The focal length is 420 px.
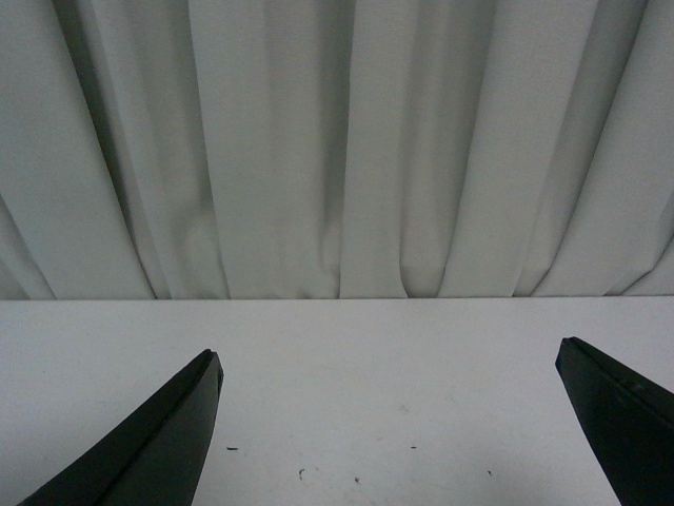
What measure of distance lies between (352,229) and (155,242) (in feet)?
0.749

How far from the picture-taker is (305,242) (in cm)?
48.6

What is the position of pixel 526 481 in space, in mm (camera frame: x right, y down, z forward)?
(153, 181, 338)

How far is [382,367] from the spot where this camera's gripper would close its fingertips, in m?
0.364

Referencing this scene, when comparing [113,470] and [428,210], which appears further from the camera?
[428,210]

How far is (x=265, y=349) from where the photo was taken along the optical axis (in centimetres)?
47.3

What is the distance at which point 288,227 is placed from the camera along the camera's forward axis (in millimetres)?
472

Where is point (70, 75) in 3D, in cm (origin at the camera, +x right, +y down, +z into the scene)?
(-25.0, -17.1, 38.8)

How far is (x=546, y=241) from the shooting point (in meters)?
0.487

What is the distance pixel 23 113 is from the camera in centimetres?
39.8

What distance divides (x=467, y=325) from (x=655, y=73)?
1.005 feet

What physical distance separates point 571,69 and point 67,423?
1.824 feet

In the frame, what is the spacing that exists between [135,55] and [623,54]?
1.432 ft

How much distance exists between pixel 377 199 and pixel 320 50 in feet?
0.497

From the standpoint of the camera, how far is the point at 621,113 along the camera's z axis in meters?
0.390

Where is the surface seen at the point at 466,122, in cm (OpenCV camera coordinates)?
(12.6, -13.3, 41.1)

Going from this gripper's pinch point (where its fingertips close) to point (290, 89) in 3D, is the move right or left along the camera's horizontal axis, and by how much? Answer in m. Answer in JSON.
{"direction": "left", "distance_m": 0.051}

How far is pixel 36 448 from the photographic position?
36.9cm

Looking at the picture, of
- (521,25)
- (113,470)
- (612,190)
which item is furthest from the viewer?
(612,190)

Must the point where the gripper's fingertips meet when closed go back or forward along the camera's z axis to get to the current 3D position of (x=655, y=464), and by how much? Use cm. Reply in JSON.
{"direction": "back", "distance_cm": 3.1}

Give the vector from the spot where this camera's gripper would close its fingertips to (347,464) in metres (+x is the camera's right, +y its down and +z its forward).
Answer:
(0.000, 0.151, 0.251)

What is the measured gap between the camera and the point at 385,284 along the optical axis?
0.526 m

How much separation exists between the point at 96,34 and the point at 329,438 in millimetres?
420

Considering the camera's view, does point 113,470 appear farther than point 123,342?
No

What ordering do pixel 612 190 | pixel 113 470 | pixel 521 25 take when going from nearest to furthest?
pixel 113 470, pixel 521 25, pixel 612 190

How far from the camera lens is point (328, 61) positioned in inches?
14.86
